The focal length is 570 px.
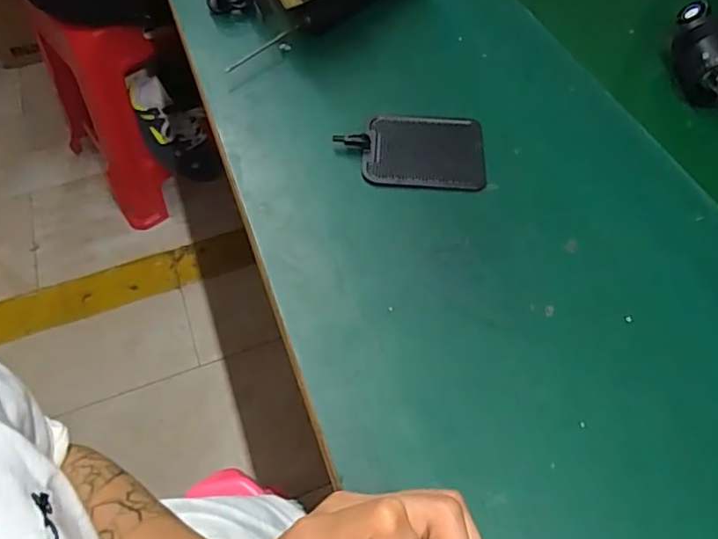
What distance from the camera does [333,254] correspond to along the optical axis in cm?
42.0

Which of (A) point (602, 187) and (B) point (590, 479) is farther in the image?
(A) point (602, 187)

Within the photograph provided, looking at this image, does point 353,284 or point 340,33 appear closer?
point 353,284

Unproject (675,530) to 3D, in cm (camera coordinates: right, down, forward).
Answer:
(17.2, 14.1, 33.0)

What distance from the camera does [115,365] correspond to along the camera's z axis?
3.785 feet

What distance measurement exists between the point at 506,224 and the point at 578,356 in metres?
0.111

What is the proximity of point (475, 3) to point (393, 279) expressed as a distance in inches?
14.36

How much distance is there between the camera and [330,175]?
46.0 cm

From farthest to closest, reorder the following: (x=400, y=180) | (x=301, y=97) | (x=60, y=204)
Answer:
(x=60, y=204)
(x=301, y=97)
(x=400, y=180)

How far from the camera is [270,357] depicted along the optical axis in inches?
45.77

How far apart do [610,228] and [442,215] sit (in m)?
0.128

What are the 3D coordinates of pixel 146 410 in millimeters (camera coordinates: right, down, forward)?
(-408, 267, 1115)

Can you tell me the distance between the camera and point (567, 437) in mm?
355

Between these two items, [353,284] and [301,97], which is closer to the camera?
[353,284]

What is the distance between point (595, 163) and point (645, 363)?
17.6 cm

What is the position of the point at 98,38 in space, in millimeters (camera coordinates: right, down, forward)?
(-492, -438, 1036)

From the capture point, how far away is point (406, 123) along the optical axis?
49.6 centimetres

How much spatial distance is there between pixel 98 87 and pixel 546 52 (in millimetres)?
963

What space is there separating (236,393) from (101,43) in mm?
721

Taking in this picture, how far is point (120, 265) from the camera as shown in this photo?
1296mm

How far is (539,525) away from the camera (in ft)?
1.086

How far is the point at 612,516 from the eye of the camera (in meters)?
0.334

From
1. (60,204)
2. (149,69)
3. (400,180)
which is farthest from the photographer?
(60,204)
